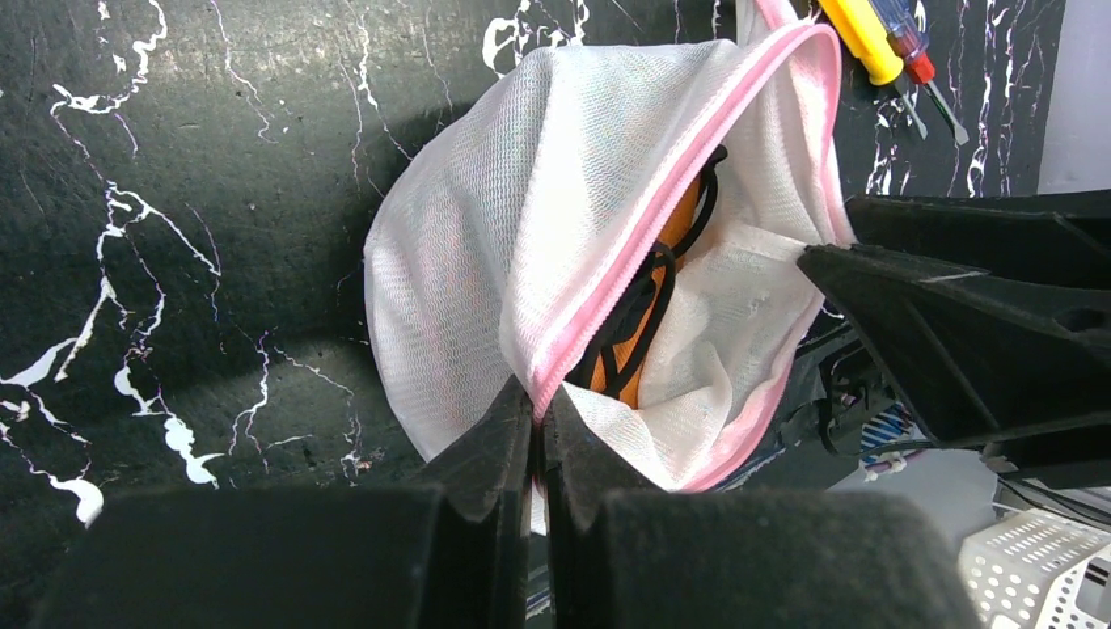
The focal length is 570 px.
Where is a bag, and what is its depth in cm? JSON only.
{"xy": [529, 203], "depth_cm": 13.1}
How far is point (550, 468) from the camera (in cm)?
8.7
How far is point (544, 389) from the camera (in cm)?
11.6
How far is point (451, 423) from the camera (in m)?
0.168
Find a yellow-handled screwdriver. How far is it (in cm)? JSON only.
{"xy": [869, 29], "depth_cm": 32.5}
